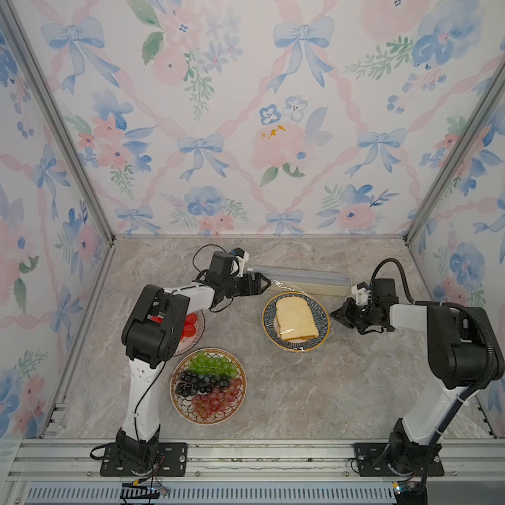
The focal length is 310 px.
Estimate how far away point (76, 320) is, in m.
1.05
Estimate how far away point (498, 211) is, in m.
0.85
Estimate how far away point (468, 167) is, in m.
0.96
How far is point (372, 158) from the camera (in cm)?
102.1
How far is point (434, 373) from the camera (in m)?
0.55
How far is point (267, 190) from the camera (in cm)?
111.3
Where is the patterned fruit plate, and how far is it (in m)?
(185, 405), 0.827 m
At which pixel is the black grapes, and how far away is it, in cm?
(189, 383), 83.3 cm
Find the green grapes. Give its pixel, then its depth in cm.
(202, 362), 87.4 cm
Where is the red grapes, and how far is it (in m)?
(205, 403), 0.807 m
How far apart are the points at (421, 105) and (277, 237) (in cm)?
61.4
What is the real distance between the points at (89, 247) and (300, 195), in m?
0.79
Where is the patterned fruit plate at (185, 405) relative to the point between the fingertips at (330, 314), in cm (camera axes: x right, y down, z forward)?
-43.6, 21.0, -18.5
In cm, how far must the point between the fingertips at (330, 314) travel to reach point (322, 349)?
12.4
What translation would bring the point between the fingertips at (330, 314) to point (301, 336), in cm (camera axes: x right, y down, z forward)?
-11.1, 5.0, -8.5
